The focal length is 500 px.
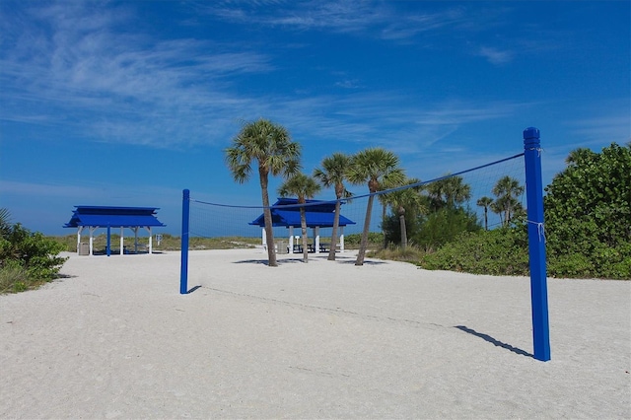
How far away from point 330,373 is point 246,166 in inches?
561

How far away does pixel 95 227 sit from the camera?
1109 inches

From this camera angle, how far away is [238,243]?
47.4 meters

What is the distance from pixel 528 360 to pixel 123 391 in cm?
390

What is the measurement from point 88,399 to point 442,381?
116 inches

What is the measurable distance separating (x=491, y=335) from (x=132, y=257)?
22638 mm

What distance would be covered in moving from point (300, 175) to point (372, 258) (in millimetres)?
5524

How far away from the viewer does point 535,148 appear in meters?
5.26

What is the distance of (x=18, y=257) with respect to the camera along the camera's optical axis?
481 inches

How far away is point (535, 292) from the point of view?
206 inches

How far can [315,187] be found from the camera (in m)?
22.3

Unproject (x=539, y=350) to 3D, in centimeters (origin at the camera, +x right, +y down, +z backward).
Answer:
(230, 144, -510)

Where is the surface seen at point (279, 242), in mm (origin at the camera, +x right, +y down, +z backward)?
(-2213, 1970, -30578)

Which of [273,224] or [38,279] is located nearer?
[38,279]

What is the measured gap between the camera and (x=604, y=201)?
1419 cm

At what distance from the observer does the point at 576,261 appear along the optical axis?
1325 cm

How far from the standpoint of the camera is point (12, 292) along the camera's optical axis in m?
10.3

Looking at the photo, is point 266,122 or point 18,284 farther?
point 266,122

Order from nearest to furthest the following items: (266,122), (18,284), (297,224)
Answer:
(18,284), (266,122), (297,224)

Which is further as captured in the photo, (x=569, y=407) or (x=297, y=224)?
(x=297, y=224)

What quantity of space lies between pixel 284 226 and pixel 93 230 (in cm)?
1100

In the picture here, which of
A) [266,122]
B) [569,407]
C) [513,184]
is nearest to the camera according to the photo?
[569,407]

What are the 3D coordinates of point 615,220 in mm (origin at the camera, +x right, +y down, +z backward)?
(8324, 287, -13789)
